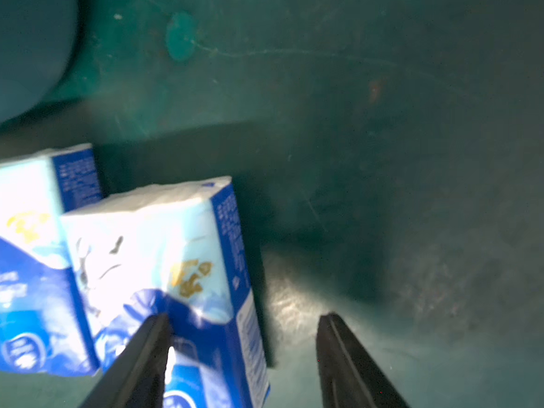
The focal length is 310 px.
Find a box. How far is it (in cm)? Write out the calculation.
Pixel: (3, 202)
Opposite edges: (11, 160), (55, 374)
Span in the image = √((55 - 11)² + (374 - 160)²) = 218 px
Actual span ≈ 7.1 cm
Distance from the camera = focal length × actual span / span in the image = 310 × 7.1 / 218 = 10.1 cm
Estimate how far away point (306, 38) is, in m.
0.10
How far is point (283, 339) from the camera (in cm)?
11.5
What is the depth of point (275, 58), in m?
0.10
